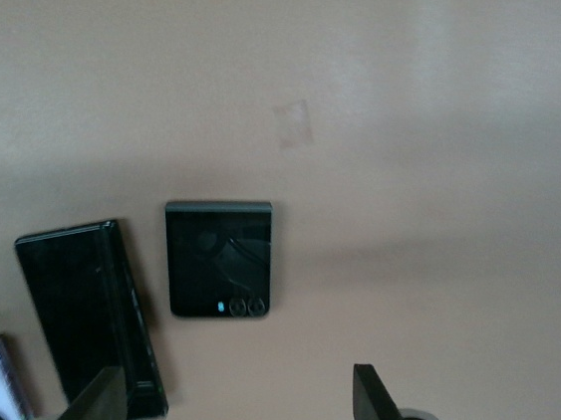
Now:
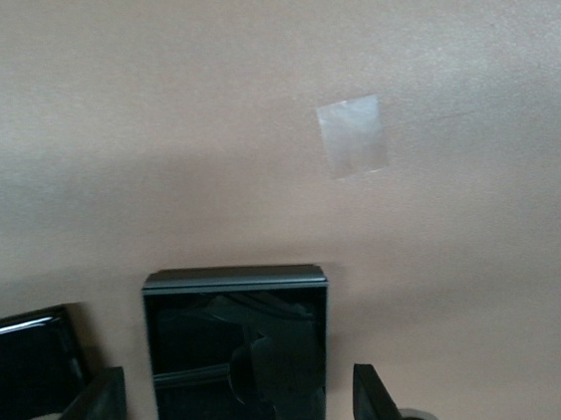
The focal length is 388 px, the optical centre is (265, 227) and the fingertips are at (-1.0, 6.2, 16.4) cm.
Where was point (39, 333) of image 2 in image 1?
[101, 232]
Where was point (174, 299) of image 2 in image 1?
[183, 214]
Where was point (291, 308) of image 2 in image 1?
[250, 223]
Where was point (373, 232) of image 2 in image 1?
[303, 183]
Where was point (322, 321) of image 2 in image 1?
[268, 234]
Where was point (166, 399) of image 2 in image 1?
[175, 277]
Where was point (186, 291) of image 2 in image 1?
[191, 210]
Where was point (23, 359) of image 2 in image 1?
[90, 248]
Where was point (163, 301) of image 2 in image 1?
[176, 215]
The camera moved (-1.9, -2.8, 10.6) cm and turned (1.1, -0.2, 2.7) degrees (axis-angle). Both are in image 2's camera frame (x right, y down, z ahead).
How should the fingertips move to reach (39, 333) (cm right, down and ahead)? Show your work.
Same point in image 1: (101, 232)
Lens distortion: small
Corrected for the turn = (101, 232) rotated by (-1.1, 0.2, -2.7) degrees = (103, 247)
Disparity in y = 247 - 333 = -86 px
Pixels from centre = 247 - 227 = 20 px
Depth = (focal length * move down - pixels from centre * move ahead) / disparity = (388 * (-2.8) - 20 * 10.6) / (-86) = (-1086.4 - 212) / (-86) = -1298.4 / (-86) = 15.1 cm
Right of the camera = (x - centre x) * depth / focal length = (39 - 265) * 15.1 / 388 = -8.8 cm
Down from the camera = (y - centre y) * depth / focal length = (333 - 227) * 15.1 / 388 = 4.1 cm
From the fingertips = (right, down, depth) - fingertips = (-8.8, 4.1, 15.1) - (-1.0, 6.2, 16.4) = (-7.8, -2.1, -1.3) cm
Between the fingers? no
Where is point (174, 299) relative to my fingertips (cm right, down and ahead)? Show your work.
Same point in image 1: (183, 214)
Lens distortion: small
Corrected for the turn = (183, 214) rotated by (-1.1, 0.2, -2.7) degrees = (184, 225)
Disparity in y = 225 - 299 = -74 px
Pixels from centre = 225 - 227 = -2 px
Depth = (focal length * move down - pixels from centre * move ahead) / disparity = (388 * (-2.8) - (-2) * 10.6) / (-74) = (-1086.4 - (-21.2)) / (-74) = -1065.2 / (-74) = 14.4 cm
Right of the camera = (x - centre x) * depth / focal length = (174 - 265) * 14.4 / 388 = -3.4 cm
Down from the camera = (y - centre y) * depth / focal length = (299 - 227) * 14.4 / 388 = 2.7 cm
From the fingertips = (right, down, depth) - fingertips = (-3.4, 2.7, 14.4) - (-1.0, 6.2, 16.4) = (-2.4, -3.5, -2.0) cm
Between the fingers? no
